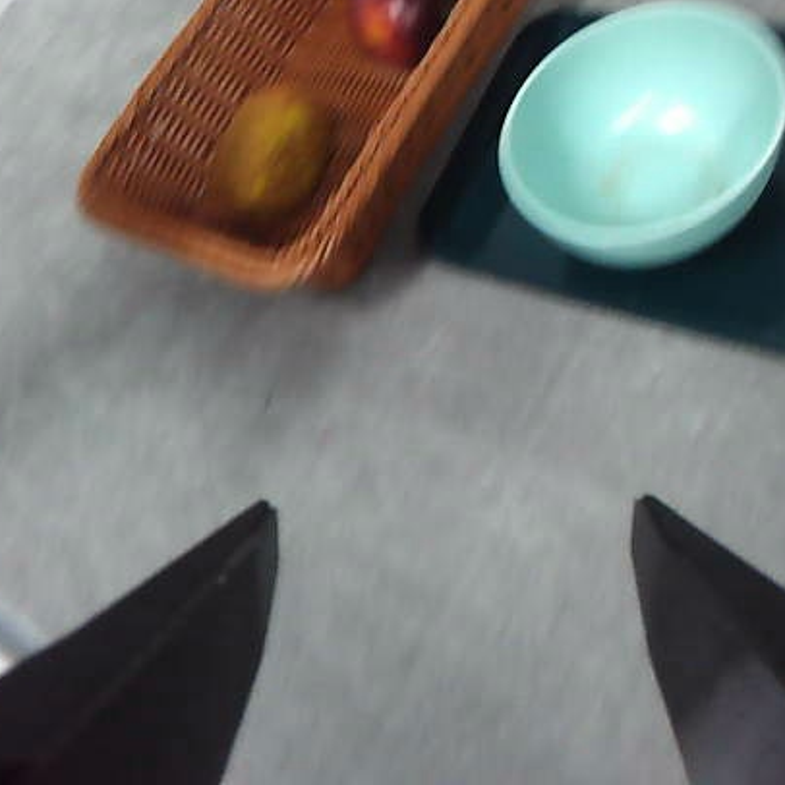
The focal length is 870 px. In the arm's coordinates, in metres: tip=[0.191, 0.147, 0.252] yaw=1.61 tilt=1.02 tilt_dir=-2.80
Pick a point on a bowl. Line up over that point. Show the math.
Bowl: pixel (639, 138)
Going straight down, the gripper lands at: (740, 744)
Offset right in the image ≈ 0.002 m
Offset up in the image ≈ 0.256 m
Image right, in the arm's axes = (cos(yaw), sin(yaw)) = (cos(1.61), sin(1.61)) = (-0.039, 0.999)
Image up, in the arm's axes = (-sin(yaw), cos(yaw)) = (-0.999, -0.039)
Move = offset right × image right + offset up × image up = 0.002 × (-0.039, 0.999) + 0.256 × (-0.999, -0.039) = (-0.256, -0.008) m
Goal = tip + move = (0.191, 0.147) + (-0.256, -0.008) = (-0.065, 0.139) m
Distance to move = √((-0.256)² + (-0.008)²) = 0.256 m
Lined up to begin with (within 0.02 m)? 0.256 ≥ 0.02, so no
